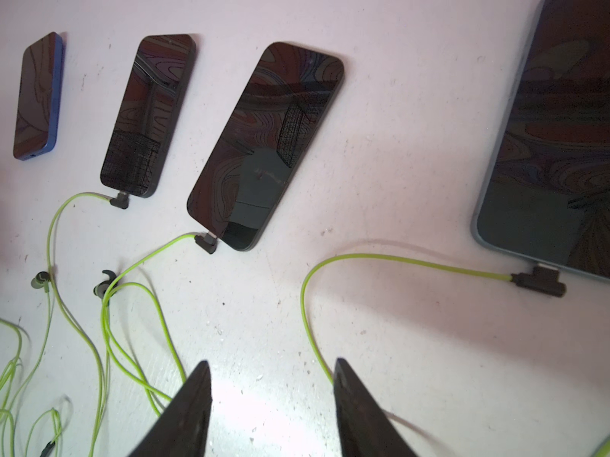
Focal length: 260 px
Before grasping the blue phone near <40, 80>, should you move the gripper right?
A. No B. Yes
A.
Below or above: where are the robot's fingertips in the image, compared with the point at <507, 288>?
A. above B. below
B.
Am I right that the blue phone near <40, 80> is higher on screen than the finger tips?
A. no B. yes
B.
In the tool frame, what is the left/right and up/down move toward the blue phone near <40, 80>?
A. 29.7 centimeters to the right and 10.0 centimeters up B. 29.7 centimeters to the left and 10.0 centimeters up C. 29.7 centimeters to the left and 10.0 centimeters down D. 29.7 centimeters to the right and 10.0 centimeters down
B.
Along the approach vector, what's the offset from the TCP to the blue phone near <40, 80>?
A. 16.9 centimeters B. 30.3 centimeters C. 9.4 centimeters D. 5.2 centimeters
B.
